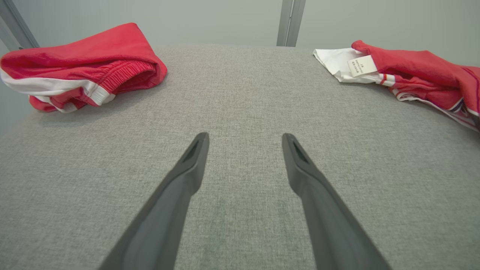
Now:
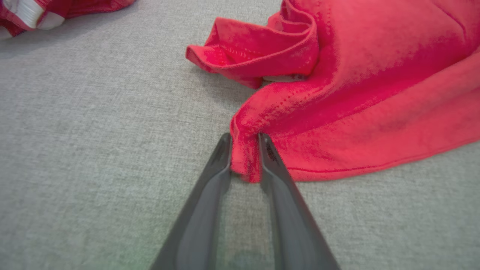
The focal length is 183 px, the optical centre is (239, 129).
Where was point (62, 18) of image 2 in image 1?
[114, 95]
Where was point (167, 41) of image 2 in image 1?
[191, 108]
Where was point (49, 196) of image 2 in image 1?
[131, 214]
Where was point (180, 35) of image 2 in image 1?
[199, 104]
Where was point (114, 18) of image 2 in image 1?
[151, 93]
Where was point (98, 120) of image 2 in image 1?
[156, 165]
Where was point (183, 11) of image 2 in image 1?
[198, 85]
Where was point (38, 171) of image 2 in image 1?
[121, 200]
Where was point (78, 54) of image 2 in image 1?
[132, 121]
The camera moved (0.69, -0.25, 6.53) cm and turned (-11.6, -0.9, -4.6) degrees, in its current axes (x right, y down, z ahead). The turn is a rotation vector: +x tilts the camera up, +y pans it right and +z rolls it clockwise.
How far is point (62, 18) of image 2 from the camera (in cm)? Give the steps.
Same point in image 1: (114, 95)
Lens distortion: too large to triangulate
Depth ≈ 15.1 cm
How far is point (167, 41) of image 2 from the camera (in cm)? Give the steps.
Same point in image 1: (191, 108)
Lens distortion: small
Without the rotation = (191, 108) rotated by (11.6, 0.9, 4.6) degrees = (195, 65)
Shift in x = 195 − 167 = 28 px
Pixels from centre = 195 − 239 = -44 px
Depth = (focal length × move right − pixels from centre × move ahead) / shift = (183 × 0.69 − (-44) × 6.53) / 28 = (126.27 − (-287.32)) / 28 = 413.59 / 28 = 14.8 cm
